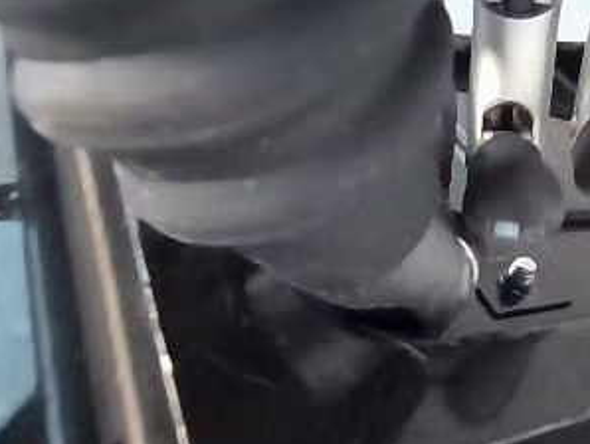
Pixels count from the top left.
(1) If I drew a straight line from the point at (240, 129) to the point at (210, 395), how long would it be?
(A) 2.1 inches
(B) 1.1 inches
Solution: (A)
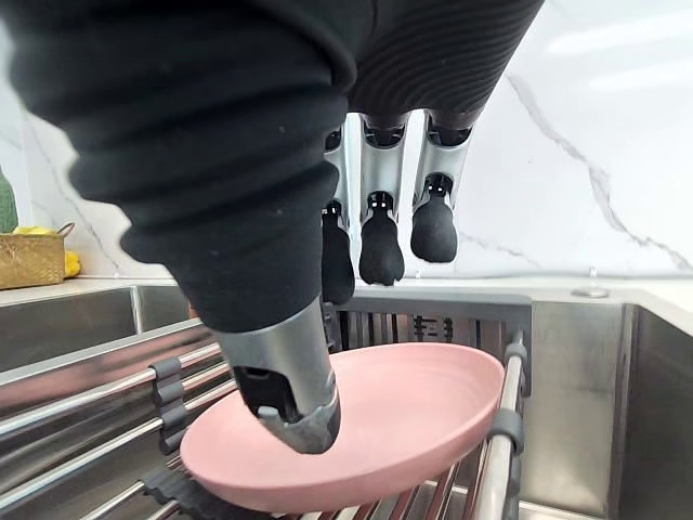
(2) If I drew a straight line from the point at (574, 263) to the point at (402, 380), how long would it be?
(A) 34.6 inches
(B) 16.1 inches
(C) 11.0 inches
(D) 23.6 inches
Solution: (C)
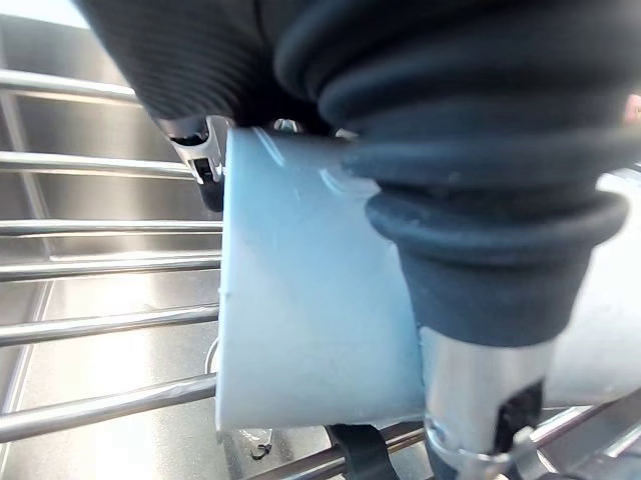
(3) If I drew a straight line from the cup near (299, 299) to the point at (281, 306), how long would it be?
Solution: 0.2 inches.
